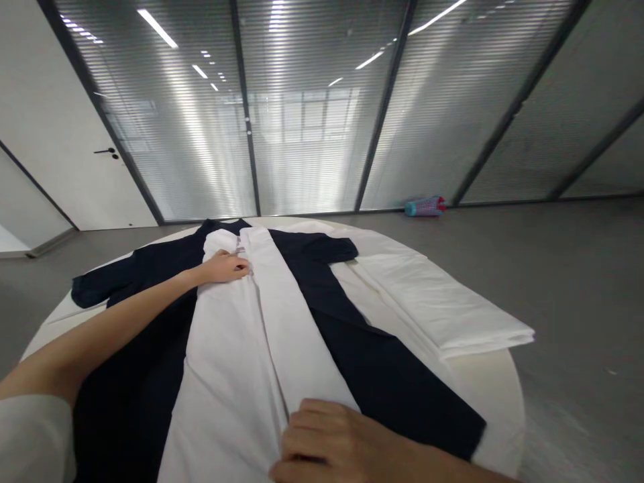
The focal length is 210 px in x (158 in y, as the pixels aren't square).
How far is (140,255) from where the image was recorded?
1.509 ft

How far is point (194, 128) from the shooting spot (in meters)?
2.79

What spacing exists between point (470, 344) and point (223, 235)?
1.724 feet

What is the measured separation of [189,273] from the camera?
1.145ft

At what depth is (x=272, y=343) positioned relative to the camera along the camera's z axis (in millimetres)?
297

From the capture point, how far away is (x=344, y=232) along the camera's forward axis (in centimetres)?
65.4

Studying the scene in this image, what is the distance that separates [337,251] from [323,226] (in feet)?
0.51

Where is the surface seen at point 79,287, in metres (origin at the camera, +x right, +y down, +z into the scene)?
(-0.535, 0.140, 0.354)

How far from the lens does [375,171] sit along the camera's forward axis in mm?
2372

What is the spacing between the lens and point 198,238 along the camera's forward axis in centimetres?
55.2

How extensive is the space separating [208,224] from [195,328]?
44.1 centimetres

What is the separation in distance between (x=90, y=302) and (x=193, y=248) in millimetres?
262

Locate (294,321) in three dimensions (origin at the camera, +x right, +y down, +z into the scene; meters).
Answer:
(-0.044, 0.168, 0.339)

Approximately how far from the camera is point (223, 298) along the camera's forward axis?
356 mm

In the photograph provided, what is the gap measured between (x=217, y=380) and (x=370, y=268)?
35.1 centimetres

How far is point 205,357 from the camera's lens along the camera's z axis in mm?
259

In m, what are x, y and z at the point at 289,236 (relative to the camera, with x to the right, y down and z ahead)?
(-0.091, -0.020, 0.601)
